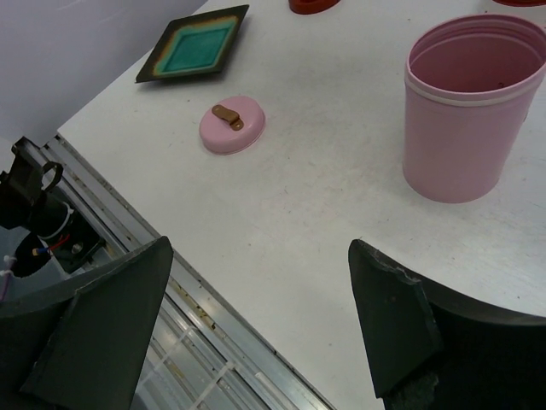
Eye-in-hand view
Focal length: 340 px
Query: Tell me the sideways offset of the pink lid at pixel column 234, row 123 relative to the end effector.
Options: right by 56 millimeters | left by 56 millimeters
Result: left by 56 millimeters
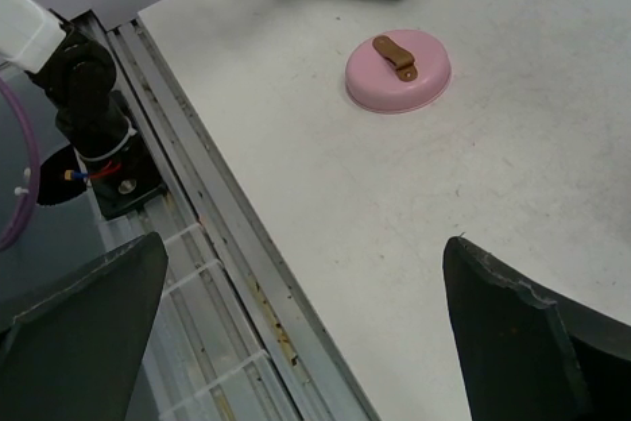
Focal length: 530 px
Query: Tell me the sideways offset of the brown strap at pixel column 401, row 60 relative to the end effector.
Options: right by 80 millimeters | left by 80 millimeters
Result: right by 80 millimeters
